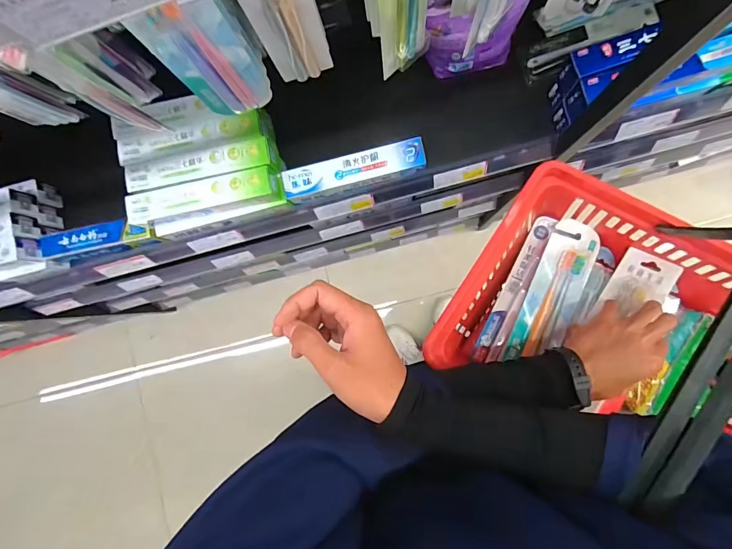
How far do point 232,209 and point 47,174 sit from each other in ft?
1.132

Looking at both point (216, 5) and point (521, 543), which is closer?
point (521, 543)

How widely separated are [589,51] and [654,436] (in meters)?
0.514

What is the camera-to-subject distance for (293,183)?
0.637m

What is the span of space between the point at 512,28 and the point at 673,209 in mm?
1299

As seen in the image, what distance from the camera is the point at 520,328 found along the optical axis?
0.514 m

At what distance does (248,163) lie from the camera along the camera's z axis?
598 millimetres

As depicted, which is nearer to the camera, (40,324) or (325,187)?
(325,187)

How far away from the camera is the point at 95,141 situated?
74.9cm

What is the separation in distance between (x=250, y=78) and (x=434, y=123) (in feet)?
1.423

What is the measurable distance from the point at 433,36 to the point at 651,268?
0.446 meters

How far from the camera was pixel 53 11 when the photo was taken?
9.00 inches

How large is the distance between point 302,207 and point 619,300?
48.7 cm

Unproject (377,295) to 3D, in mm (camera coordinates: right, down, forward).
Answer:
(46, 83, 1565)

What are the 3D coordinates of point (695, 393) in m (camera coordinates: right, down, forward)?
(0.247, 0.089, 0.290)

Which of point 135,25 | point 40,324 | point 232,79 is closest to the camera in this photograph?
point 135,25

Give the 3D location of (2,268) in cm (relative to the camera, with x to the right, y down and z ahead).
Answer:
(-59.3, -1.0, 66.9)

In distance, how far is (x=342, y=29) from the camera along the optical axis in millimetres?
670

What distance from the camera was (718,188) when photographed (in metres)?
1.367

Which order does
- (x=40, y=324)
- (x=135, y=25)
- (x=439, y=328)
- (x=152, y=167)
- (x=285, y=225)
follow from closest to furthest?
(x=135, y=25)
(x=439, y=328)
(x=152, y=167)
(x=285, y=225)
(x=40, y=324)

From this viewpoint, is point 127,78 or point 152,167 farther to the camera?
point 152,167

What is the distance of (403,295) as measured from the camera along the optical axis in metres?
1.575

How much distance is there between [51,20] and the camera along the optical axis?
0.769ft
